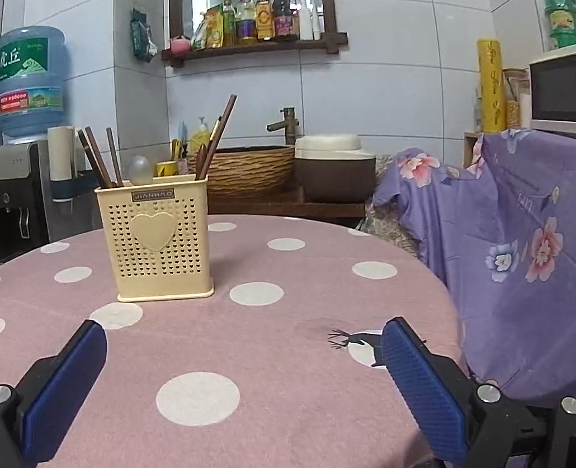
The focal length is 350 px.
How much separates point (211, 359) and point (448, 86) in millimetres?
1403

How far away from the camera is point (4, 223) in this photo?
2.938 ft

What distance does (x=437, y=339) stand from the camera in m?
0.337

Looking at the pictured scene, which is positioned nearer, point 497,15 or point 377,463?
point 377,463

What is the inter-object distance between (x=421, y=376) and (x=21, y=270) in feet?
2.208

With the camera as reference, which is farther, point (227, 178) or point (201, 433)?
point (227, 178)

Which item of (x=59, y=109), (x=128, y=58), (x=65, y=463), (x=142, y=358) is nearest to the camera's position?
(x=65, y=463)

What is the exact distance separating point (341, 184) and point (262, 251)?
0.404 m

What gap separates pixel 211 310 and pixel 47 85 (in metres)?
1.008

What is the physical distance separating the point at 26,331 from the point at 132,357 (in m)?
0.168

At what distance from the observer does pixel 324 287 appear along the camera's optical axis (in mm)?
473

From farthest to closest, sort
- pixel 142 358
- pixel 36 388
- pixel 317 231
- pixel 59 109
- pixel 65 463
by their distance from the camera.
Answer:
pixel 59 109, pixel 317 231, pixel 142 358, pixel 65 463, pixel 36 388

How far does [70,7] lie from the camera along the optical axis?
0.896m

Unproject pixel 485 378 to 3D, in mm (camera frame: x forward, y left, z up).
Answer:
(678, -485, -344)

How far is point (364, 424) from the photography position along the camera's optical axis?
0.235 m

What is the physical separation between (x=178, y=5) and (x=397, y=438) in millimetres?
1629

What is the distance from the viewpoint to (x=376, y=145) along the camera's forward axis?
1357 mm

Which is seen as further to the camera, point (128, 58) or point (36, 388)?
point (128, 58)

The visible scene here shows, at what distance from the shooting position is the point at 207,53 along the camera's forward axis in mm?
1249

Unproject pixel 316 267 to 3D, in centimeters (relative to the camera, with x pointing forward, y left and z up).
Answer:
(54.0, -4.5, -5.3)

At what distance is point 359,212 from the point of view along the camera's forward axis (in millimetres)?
959

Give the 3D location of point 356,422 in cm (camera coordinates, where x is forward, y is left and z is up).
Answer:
(23.7, -5.7, -14.6)

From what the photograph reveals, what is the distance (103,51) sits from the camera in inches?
37.36
